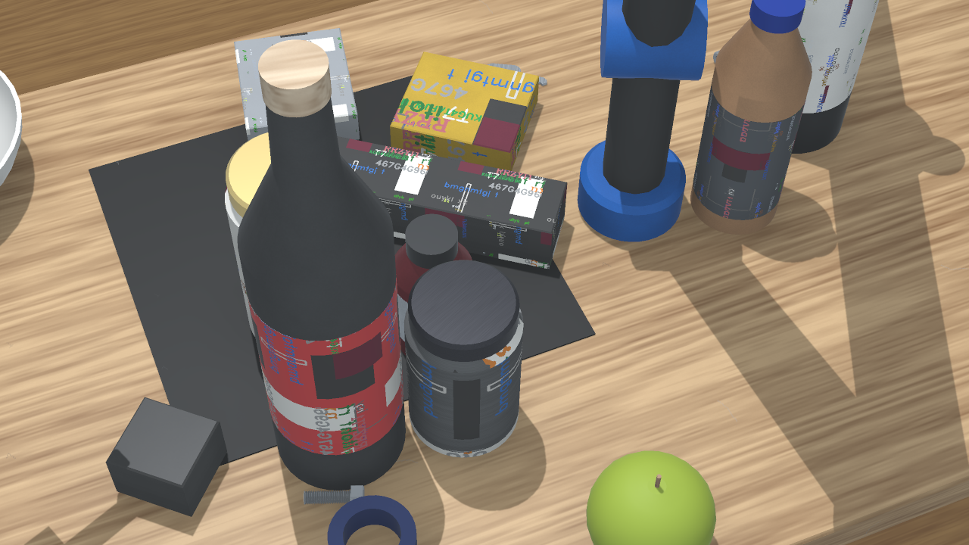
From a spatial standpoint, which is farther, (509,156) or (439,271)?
(509,156)

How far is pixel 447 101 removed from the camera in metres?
0.99

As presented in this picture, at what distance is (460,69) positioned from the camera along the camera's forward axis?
3.297ft

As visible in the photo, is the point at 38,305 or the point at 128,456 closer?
the point at 128,456

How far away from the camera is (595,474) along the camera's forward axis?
841 mm

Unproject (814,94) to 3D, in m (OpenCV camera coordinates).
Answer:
(0.216, -0.117, 0.951)

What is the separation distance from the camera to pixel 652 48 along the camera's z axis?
821 millimetres

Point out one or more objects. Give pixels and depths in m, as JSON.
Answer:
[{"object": "block", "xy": [167, 456], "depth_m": 0.804}, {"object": "box", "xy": [465, 111], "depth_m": 0.980}]

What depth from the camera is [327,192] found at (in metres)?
0.66

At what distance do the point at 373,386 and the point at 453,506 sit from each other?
10.7 centimetres

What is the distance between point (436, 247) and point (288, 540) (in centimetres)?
18.4

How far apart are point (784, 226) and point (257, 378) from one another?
35.8cm

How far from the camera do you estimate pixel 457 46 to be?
3.469ft

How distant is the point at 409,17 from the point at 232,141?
0.17 metres

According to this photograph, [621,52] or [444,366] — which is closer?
[444,366]

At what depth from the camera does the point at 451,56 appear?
1051mm

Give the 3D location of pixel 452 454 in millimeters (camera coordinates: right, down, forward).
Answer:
(-19, 105, 837)

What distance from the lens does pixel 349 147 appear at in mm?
943
